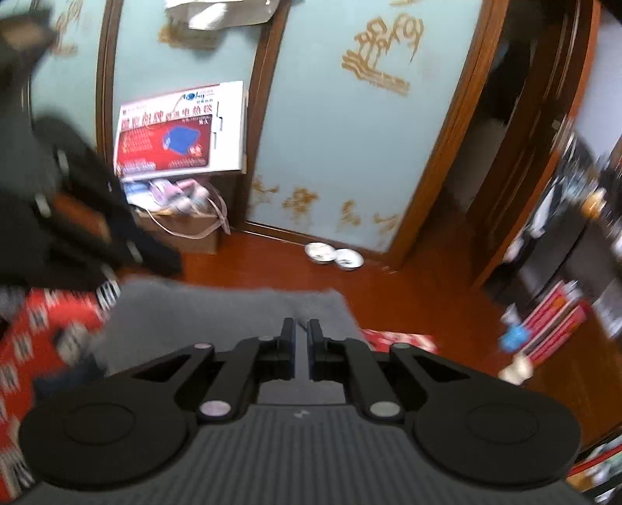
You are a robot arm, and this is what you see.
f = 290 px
The scene depth at the wooden floor at (408, 295) is 47.4 inches.
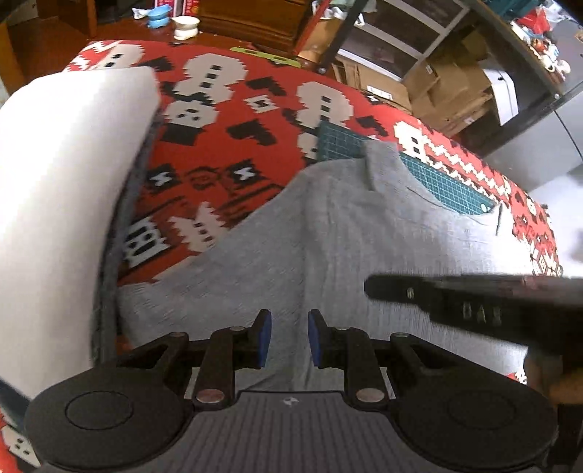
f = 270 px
The scene depth at the grey garment at (328, 247) is 8.2 inches.
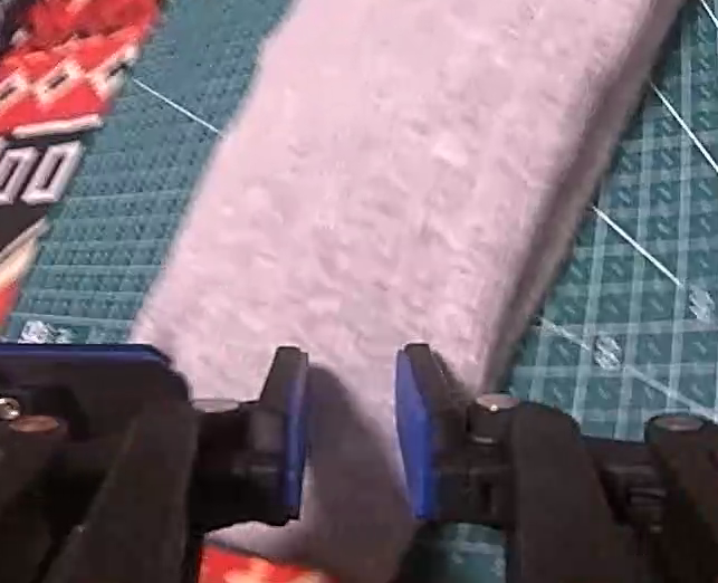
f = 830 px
The scene depth at the garment at (466, 58) is 7.4 inches.
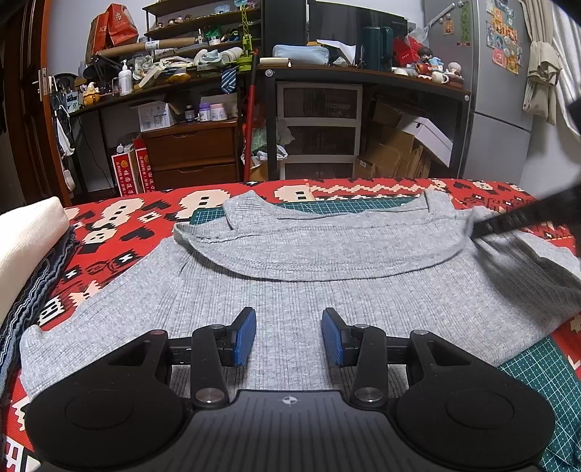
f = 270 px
The scene depth at the spot at (426, 437) is 1.6 inches.
